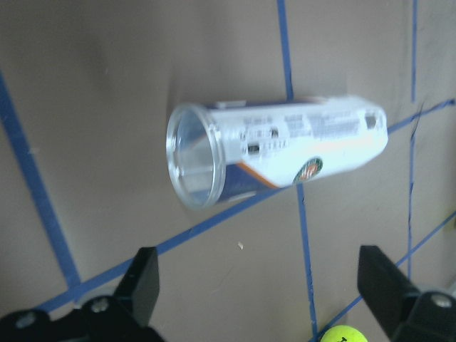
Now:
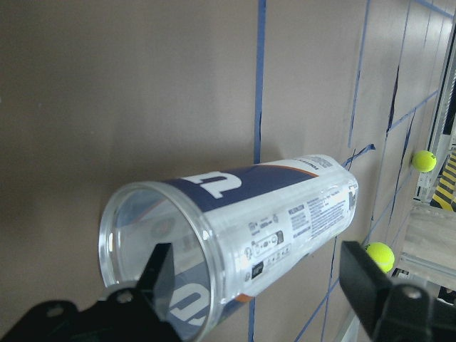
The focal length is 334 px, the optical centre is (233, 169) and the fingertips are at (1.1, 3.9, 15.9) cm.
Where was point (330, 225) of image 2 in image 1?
[341, 136]
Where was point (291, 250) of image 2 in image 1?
[289, 146]
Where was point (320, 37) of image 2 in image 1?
out of view
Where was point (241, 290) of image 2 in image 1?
[240, 159]
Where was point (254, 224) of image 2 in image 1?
[248, 119]
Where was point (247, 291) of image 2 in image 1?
[249, 164]
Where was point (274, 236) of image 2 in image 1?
[269, 131]
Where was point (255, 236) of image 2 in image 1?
[248, 125]
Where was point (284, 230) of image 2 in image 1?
[279, 127]
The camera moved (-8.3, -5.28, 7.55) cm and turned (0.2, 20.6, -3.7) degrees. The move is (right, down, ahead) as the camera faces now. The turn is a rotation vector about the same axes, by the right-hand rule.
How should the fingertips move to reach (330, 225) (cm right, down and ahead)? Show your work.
Same point in image 1: (341, 136)
Lens distortion: small
Corrected for the turn = (341, 136) rotated by (-0.2, -20.6, 3.7) degrees = (219, 142)
Parallax in x = 219 - 330 = -111 px
Pixels from centre = 219 - 233 = -14 px
Depth = (focal length · move right - pixels from centre · move ahead) / parallax = (334 · (-8.3) - (-14) · 7.55) / (-111) = (-2772.2 - (-105.7)) / (-111) = -2666.5 / (-111) = 24.0 cm
Right of the camera = (x - centre x) · depth / focal length = (330 - 233) · 24.0 / 334 = 7.0 cm
Down from the camera = (y - centre y) · depth / focal length = (225 - 169) · 24.0 / 334 = 4.0 cm
Offset = (right, down, depth) - fingertips = (7.0, 4.0, 24.0) - (1.1, 3.9, 15.9) = (5.9, 0.1, 8.1) cm
Between the fingers? no
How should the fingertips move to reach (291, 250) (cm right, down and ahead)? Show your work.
Same point in image 1: (289, 146)
Lens distortion: small
Corrected for the turn = (289, 146) rotated by (-0.2, -20.6, 3.7) degrees = (169, 147)
Parallax in x = 169 - 291 = -122 px
Pixels from centre = 169 - 233 = -64 px
Depth = (focal length · move right - pixels from centre · move ahead) / parallax = (334 · (-8.3) - (-64) · 7.55) / (-122) = (-2772.2 - (-483.2)) / (-122) = -2289 / (-122) = 18.8 cm
Right of the camera = (x - centre x) · depth / focal length = (291 - 233) · 18.8 / 334 = 3.3 cm
Down from the camera = (y - centre y) · depth / focal length = (250 - 169) · 18.8 / 334 = 4.6 cm
Offset = (right, down, depth) - fingertips = (3.3, 4.6, 18.8) - (1.1, 3.9, 15.9) = (2.2, 0.7, 2.9) cm
Between the fingers? no
